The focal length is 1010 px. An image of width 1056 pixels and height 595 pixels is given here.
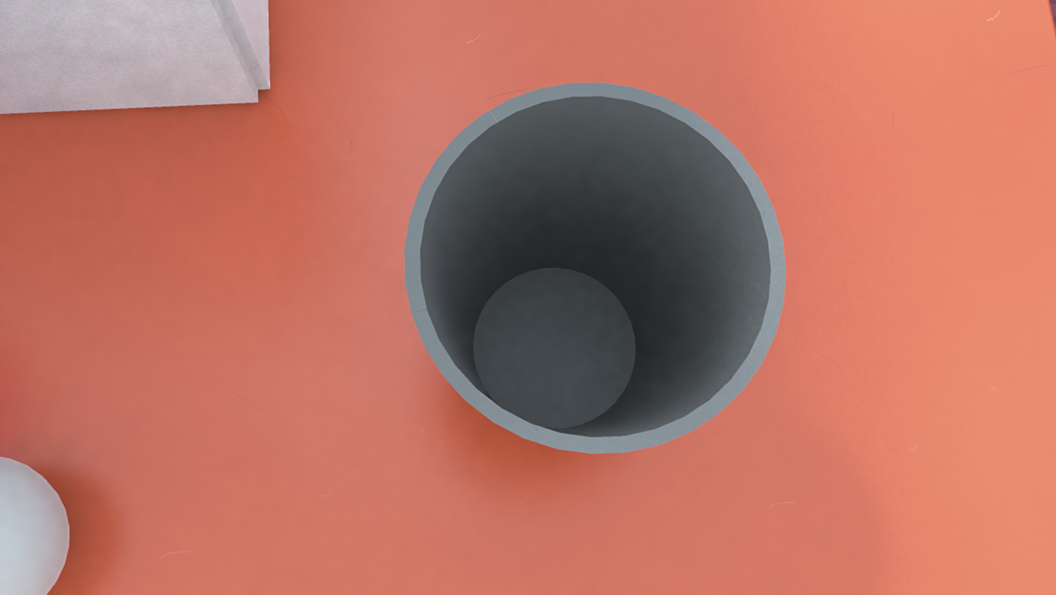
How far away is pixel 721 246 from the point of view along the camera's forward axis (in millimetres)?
220

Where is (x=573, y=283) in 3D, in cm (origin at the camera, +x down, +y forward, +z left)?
(-0.4, 28.9, -1.3)

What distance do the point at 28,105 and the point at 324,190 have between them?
3.41 inches

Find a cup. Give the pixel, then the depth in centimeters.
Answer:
(594,267), 28.3 centimeters

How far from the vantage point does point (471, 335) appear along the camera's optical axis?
27.7 centimetres

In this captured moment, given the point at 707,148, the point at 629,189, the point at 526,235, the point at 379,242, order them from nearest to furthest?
the point at 707,148, the point at 629,189, the point at 526,235, the point at 379,242

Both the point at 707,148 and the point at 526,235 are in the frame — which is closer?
the point at 707,148

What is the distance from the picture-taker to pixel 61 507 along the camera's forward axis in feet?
0.825

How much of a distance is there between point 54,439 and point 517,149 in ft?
0.508

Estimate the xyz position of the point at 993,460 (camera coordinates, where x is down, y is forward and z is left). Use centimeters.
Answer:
(4.7, 28.9, -13.3)

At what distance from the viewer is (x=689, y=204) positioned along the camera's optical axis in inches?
8.84

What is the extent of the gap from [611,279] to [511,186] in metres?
0.062

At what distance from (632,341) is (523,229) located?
0.051 m

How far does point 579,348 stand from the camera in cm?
28.5

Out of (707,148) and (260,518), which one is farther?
(260,518)

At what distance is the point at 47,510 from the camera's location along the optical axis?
244 mm

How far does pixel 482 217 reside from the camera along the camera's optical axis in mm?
235

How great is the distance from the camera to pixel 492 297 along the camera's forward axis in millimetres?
287
